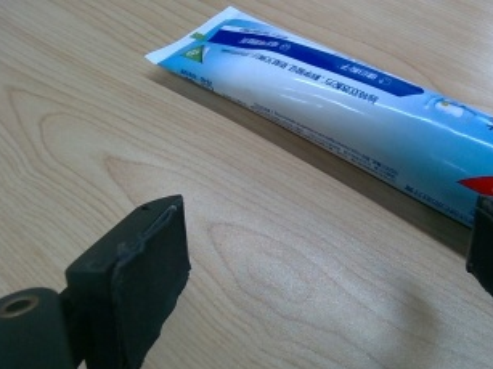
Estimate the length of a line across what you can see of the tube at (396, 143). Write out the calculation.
Real size ~ 3.6 cm
Edges: (381, 179), (420, 87)
Size in the image = sqrt((420 - 381)**2 + (179 - 87)**2) = 100 px
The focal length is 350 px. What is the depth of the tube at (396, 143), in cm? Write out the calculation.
Depth = focal length * real size / size in the image = 350 * 3.6 / 100 = 12.6 cm
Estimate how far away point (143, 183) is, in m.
0.141
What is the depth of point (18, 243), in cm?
12.7
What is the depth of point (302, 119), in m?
0.138
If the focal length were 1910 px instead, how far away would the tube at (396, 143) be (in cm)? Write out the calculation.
Depth = focal length * real size / size in the image = 1910 * 3.6 / 100 = 68.8 cm
